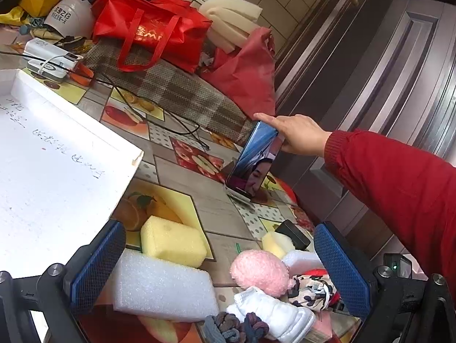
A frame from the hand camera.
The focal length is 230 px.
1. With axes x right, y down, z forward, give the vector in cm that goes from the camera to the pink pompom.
(4.4, 11.7, 22.0)
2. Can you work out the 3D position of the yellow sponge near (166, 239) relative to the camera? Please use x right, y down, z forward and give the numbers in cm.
(-4.7, 7.0, 18.9)
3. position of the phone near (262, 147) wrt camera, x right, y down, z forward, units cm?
(8.8, -2.8, 45.3)
